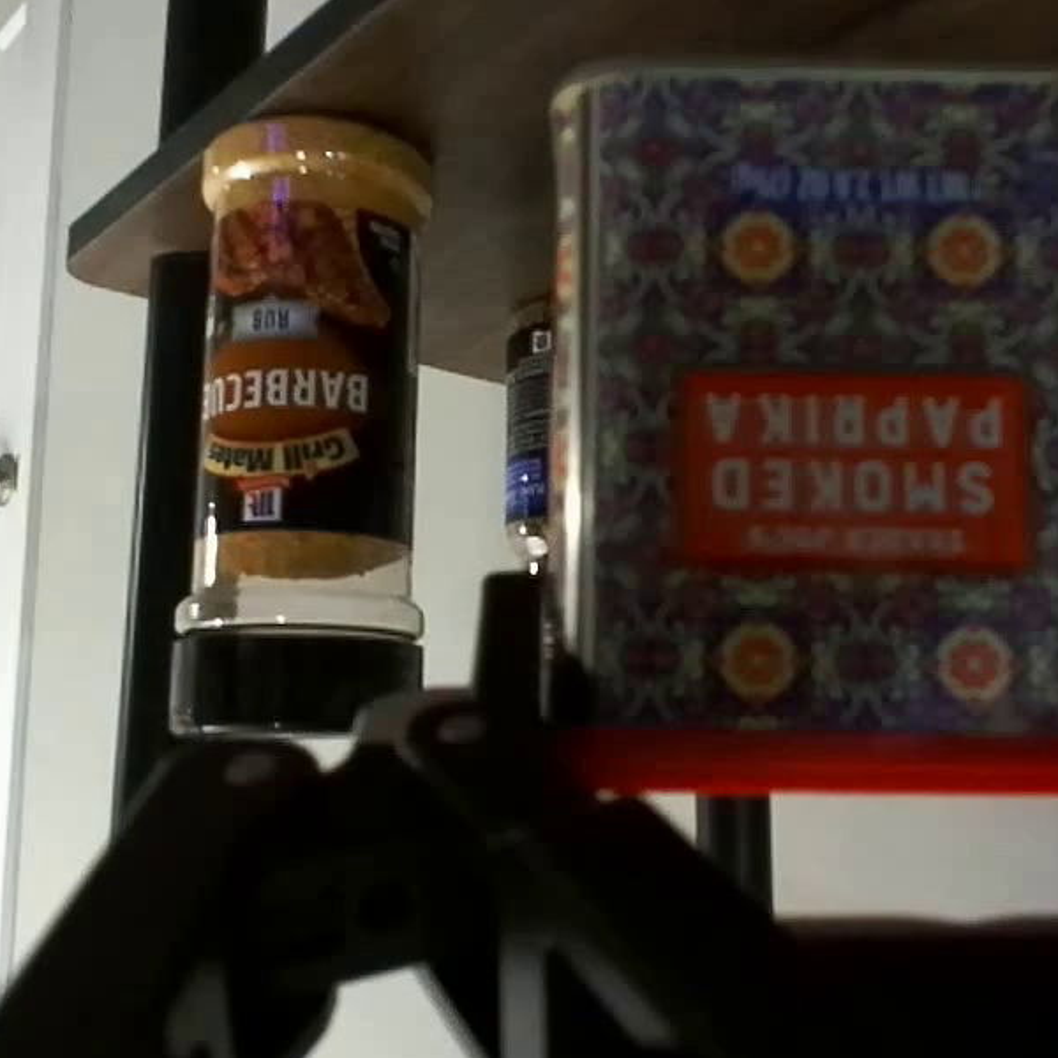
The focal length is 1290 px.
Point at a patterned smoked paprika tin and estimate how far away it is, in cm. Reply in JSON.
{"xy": [841, 568], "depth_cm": 13.6}
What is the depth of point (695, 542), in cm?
13.6
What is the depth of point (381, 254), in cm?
29.5
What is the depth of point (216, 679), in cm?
27.2
